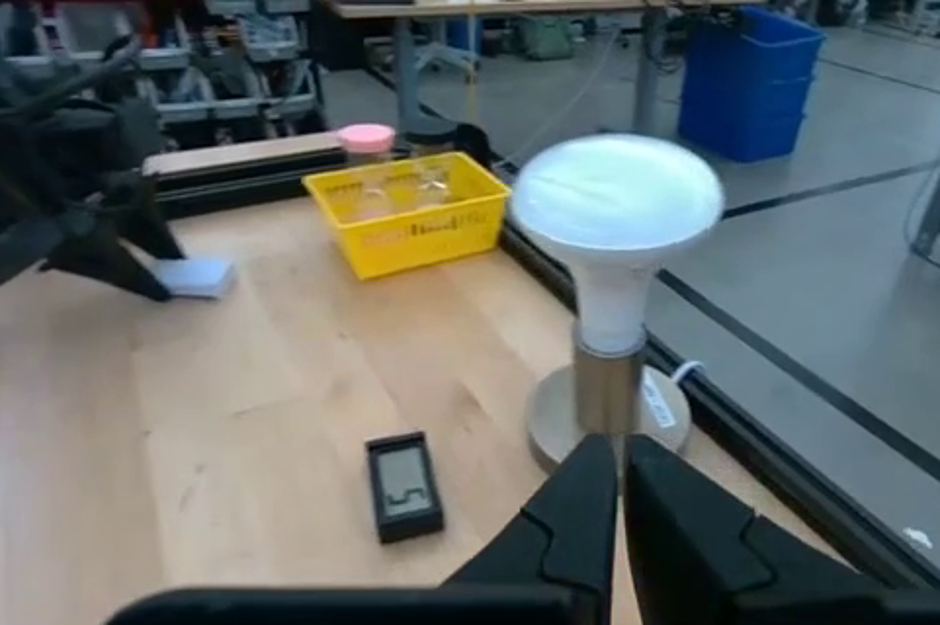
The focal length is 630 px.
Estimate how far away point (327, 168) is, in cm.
67.8
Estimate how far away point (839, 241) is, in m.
2.434
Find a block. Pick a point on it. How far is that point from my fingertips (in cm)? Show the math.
Where the fingertips would meet: pixel (614, 458), depth ≈ 10.9 cm
Block: pixel (194, 276), depth ≈ 50.1 cm
Ahead = object depth - fingertip depth = 50.1 - 10.9 = 39.2 cm
Right of the fingertips ≈ -29.7 cm
Down from the fingertips ≈ -7.8 cm
Distance = √(ahead² + right² + down²) = √(39.2² + (-29.7)² + (-7.8)²) = 49.8 cm
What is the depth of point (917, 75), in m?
4.500
